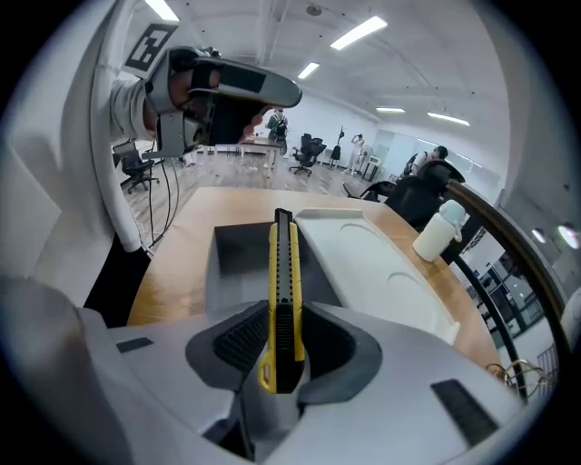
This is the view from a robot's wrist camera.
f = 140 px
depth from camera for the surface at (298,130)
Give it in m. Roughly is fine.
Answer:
The depth is 4.33 m.
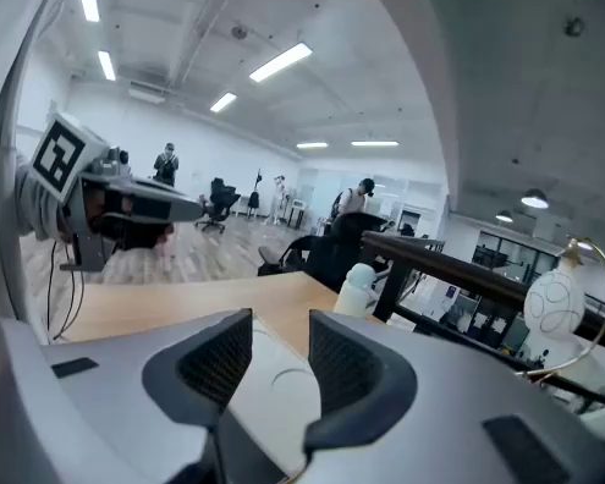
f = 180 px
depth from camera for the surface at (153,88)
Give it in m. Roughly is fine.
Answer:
The depth is 2.60 m.
